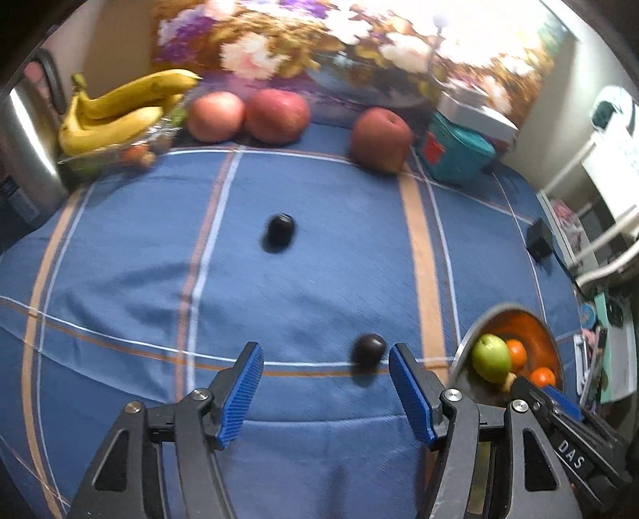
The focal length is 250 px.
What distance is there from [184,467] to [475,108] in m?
0.376

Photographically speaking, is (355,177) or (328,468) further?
(355,177)

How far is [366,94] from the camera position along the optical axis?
0.840ft

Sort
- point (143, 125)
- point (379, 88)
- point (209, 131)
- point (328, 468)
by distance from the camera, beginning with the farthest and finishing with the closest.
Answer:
1. point (379, 88)
2. point (209, 131)
3. point (143, 125)
4. point (328, 468)

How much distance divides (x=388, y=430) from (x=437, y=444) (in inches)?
4.83

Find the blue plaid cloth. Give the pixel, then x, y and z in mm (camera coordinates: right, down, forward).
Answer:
[320, 248], at (-3, -29, 213)

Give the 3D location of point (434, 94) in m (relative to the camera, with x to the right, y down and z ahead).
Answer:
(0.157, -0.263, 0.245)

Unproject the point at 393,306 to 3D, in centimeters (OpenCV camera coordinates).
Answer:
(6.1, 2.2, 20.5)

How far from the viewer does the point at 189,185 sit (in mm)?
214

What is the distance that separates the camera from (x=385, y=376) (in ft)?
0.591

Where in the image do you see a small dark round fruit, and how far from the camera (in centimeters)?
(368, 351), 16.7 centimeters

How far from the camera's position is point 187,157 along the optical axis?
0.228 metres

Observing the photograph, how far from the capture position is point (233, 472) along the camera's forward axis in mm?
129

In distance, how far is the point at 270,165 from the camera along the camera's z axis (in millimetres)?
242

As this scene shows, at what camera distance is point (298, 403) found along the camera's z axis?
0.529 feet

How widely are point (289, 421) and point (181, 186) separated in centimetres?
24.3

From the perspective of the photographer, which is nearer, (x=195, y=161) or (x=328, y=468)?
(x=328, y=468)

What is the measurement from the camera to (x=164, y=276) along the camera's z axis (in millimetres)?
175

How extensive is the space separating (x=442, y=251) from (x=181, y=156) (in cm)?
31.9
